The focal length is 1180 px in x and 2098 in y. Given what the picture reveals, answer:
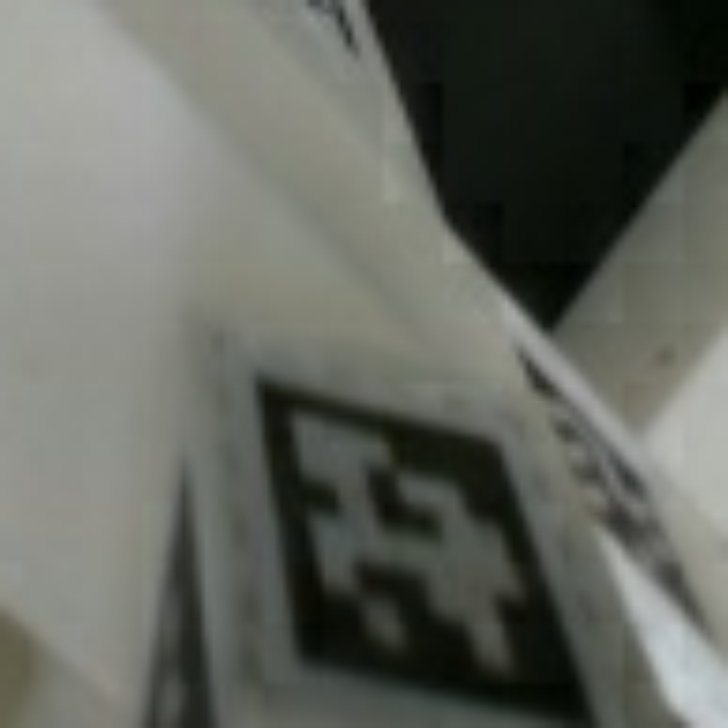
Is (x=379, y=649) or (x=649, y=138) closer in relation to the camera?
(x=379, y=649)

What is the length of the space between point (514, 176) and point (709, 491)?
4.3cm

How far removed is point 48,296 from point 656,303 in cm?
13.7

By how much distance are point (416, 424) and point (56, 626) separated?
0.102ft

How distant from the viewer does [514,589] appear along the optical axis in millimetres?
78

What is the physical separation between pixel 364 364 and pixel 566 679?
23 millimetres

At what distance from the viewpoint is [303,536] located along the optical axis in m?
0.073

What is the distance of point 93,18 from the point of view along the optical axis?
0.272 feet

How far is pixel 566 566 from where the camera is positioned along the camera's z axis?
3.20 inches

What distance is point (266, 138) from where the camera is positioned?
0.304ft

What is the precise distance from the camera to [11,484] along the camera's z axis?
91 millimetres

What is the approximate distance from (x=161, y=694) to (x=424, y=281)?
0.089ft

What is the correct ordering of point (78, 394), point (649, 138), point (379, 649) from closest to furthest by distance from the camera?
1. point (379, 649)
2. point (78, 394)
3. point (649, 138)

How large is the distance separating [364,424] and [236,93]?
2.0 centimetres

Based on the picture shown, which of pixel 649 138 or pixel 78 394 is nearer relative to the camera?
pixel 78 394

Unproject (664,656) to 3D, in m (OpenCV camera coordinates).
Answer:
(0.027, 0.015, 0.111)

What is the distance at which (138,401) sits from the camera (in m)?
0.091

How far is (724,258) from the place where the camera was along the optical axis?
19.9cm

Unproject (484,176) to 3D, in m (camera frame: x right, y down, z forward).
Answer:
(0.021, -0.018, 0.207)

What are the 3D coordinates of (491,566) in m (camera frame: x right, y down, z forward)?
(0.008, 0.007, 0.078)

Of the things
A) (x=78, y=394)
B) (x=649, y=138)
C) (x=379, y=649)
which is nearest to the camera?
(x=379, y=649)

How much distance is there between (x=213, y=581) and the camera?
2.74 inches
